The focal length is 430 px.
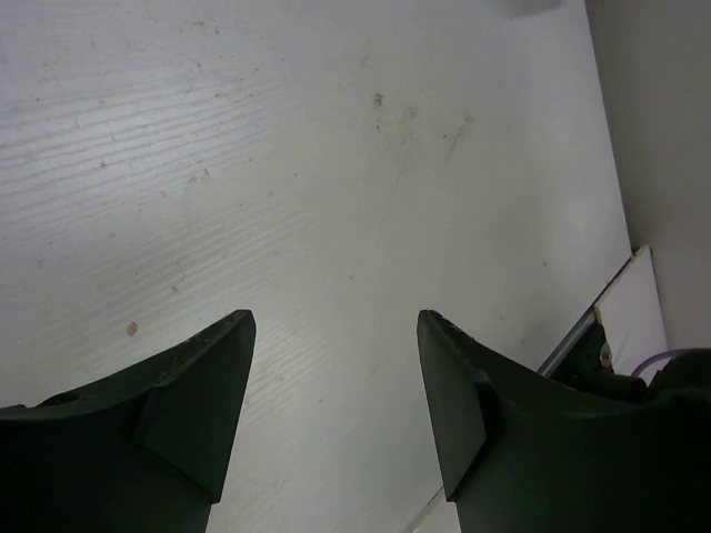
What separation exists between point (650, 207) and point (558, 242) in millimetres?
241

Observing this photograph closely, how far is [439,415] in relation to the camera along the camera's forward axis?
11.5cm

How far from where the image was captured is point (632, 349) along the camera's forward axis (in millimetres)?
551

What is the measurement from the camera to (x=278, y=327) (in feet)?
0.760

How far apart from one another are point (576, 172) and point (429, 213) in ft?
0.827

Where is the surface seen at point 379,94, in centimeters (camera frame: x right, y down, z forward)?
(2.1, -11.6, 28.1)

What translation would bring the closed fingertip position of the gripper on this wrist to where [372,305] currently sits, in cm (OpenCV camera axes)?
(2.1, 0.4, 12.5)

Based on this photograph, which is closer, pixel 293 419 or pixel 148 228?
pixel 148 228

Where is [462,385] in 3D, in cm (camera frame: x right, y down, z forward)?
(2.4, 2.4, 9.1)

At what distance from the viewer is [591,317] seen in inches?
18.97

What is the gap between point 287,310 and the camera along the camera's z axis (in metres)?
0.235

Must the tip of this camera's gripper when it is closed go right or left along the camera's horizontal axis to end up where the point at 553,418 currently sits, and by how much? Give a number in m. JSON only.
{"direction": "right", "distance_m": 0.030}

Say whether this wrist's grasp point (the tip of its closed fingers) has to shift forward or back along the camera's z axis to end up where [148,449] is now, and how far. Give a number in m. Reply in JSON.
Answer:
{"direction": "back", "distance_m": 0.076}

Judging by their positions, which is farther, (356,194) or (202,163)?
(356,194)

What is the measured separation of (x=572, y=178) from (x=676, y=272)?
0.860ft

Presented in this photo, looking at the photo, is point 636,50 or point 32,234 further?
point 636,50

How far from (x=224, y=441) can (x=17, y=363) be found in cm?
10.1

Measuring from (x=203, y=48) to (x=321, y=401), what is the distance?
19.5cm

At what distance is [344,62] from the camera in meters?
0.263

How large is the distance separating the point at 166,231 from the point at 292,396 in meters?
0.109

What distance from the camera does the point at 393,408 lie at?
28.5 centimetres

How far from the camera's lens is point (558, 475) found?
0.183 ft

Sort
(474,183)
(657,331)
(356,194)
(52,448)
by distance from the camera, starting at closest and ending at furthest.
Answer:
1. (52,448)
2. (356,194)
3. (474,183)
4. (657,331)

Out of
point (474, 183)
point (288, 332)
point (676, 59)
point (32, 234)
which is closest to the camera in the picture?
point (32, 234)

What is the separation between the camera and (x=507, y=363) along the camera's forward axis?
0.094 m

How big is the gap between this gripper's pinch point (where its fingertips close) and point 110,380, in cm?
7.6

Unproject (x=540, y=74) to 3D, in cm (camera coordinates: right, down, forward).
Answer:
(18.8, -19.3, 41.8)
